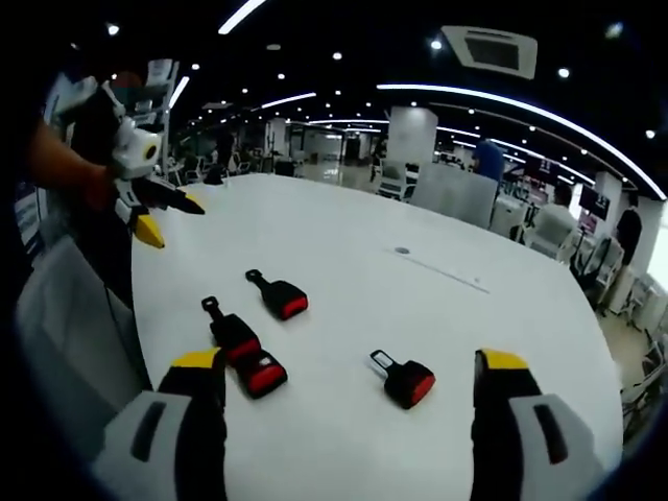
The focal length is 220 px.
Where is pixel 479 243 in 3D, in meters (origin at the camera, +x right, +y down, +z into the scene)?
(0.524, -0.044, 0.715)

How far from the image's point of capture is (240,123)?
510.6cm

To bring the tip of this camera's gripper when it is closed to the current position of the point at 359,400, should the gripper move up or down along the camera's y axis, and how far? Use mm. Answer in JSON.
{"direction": "down", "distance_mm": 103}

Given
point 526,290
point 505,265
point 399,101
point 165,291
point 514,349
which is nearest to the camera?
point 514,349

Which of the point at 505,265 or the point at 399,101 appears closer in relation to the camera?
the point at 505,265

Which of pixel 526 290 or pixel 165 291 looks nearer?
pixel 165 291

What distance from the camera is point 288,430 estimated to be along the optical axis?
16.9 cm

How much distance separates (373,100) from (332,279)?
6.24 metres

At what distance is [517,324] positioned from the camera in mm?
329

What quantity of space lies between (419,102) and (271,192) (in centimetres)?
548.5

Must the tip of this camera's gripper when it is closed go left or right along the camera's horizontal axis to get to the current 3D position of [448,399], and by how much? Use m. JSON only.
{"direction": "right", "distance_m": 0.130}

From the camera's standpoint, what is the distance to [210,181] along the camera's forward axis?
4.244ft

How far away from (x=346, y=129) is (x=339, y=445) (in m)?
6.98

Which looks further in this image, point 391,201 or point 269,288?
point 391,201

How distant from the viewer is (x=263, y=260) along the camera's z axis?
1.531 feet

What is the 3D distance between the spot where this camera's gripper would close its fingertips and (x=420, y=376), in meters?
0.14

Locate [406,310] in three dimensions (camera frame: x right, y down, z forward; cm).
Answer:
(11.4, 9.6, 36.4)

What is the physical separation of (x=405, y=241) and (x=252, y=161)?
5.38 metres

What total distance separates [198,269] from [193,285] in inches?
2.25

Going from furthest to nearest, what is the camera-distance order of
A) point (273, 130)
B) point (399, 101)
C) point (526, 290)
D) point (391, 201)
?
point (273, 130) > point (399, 101) > point (391, 201) > point (526, 290)

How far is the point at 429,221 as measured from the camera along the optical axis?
2.859 feet

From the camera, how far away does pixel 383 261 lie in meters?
0.52

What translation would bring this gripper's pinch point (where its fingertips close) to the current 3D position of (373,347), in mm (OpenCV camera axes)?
(41, 67, 162)

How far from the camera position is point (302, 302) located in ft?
1.09

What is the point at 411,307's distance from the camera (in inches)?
14.64

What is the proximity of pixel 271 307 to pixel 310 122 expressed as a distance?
7179 millimetres

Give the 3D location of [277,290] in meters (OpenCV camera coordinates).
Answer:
(-0.102, 0.056, 0.339)
